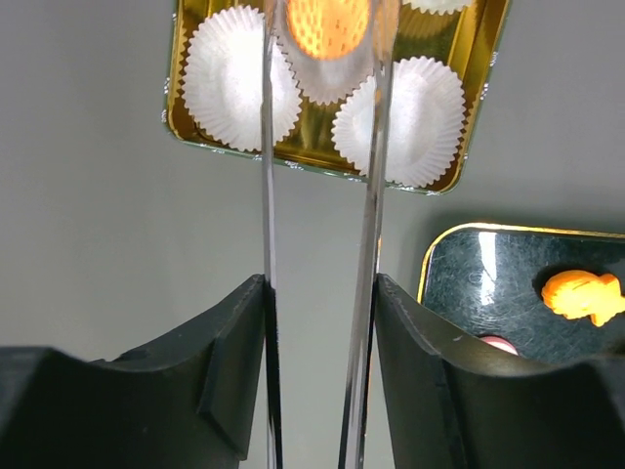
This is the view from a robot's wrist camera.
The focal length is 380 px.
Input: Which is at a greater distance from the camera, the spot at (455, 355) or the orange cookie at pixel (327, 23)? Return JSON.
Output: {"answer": "orange cookie at pixel (327, 23)"}
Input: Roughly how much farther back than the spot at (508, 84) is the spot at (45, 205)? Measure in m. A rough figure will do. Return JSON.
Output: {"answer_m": 0.04}
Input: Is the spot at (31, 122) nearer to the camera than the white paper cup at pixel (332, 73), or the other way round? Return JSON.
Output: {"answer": "white paper cup at pixel (332, 73)"}
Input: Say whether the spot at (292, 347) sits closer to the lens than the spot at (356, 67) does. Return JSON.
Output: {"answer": false}
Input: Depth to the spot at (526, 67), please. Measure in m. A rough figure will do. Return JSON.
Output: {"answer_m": 0.24}
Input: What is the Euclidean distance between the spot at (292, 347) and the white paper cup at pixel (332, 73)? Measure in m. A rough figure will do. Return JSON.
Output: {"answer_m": 0.20}
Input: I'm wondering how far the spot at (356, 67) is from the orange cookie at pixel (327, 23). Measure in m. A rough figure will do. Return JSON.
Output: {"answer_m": 0.03}
